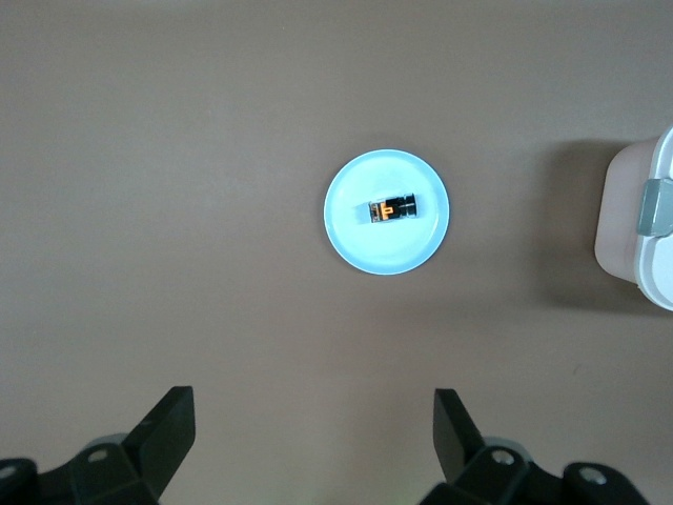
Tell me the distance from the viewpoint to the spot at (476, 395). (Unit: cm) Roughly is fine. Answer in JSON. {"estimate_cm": 66}
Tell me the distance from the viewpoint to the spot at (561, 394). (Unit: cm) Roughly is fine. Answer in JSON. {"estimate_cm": 65}
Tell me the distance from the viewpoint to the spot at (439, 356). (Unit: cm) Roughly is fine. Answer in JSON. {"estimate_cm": 65}
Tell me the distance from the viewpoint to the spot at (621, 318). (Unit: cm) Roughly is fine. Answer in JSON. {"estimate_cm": 63}
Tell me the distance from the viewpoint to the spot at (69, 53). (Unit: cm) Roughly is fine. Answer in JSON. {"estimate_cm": 61}
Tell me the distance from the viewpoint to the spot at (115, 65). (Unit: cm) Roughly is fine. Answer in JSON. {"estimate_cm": 61}
